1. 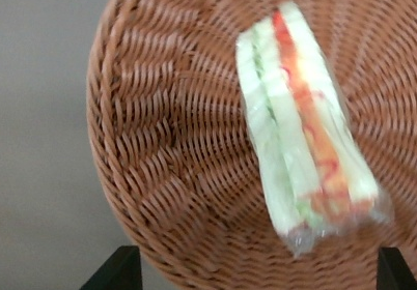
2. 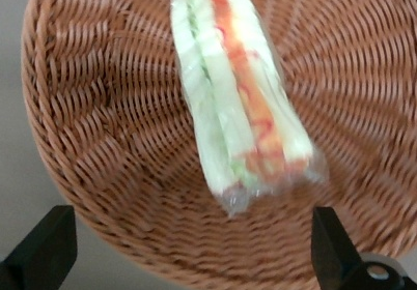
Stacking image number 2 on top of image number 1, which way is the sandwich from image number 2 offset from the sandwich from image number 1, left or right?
left
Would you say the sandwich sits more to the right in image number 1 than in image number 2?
yes
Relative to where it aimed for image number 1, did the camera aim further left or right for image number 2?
right
